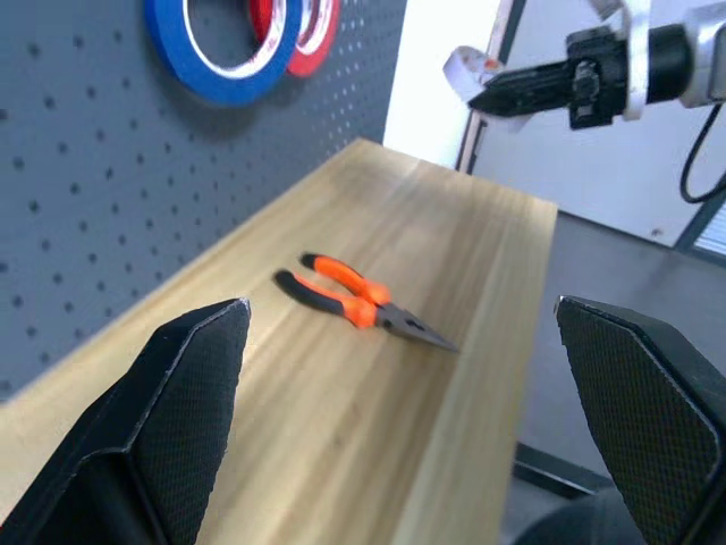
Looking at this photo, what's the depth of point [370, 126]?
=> 653 millimeters
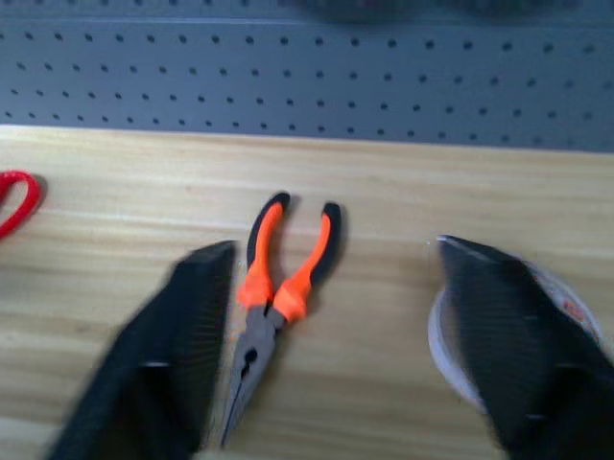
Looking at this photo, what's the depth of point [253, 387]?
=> 191 millimeters
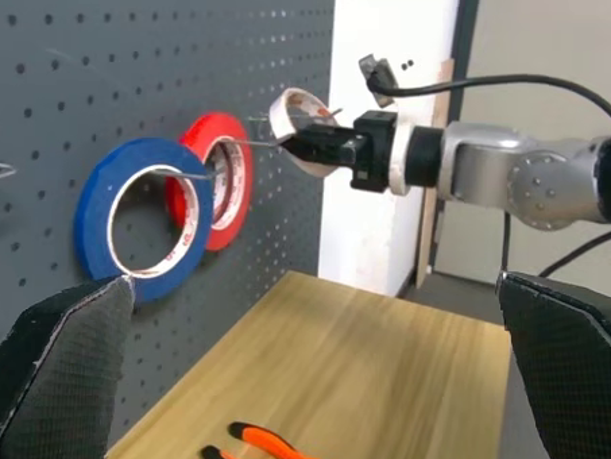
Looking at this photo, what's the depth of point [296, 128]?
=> 441 millimeters
